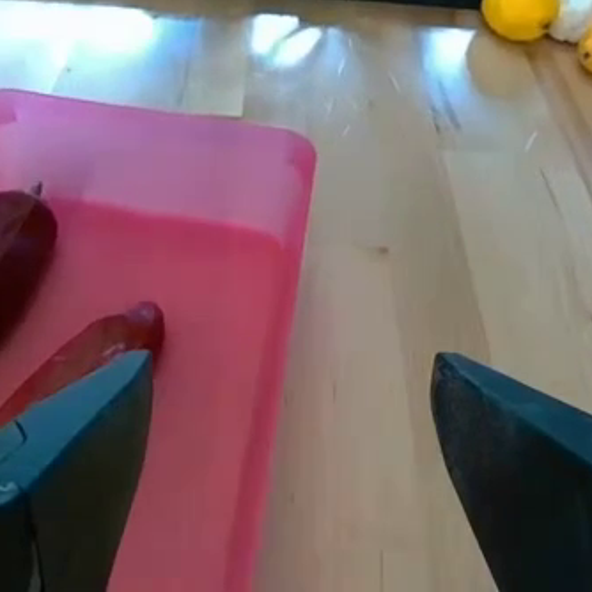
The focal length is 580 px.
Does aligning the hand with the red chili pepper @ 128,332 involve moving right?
No
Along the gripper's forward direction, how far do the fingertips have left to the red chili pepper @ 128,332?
140 mm
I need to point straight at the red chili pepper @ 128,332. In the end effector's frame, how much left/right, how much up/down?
Left 63 mm, down 56 mm
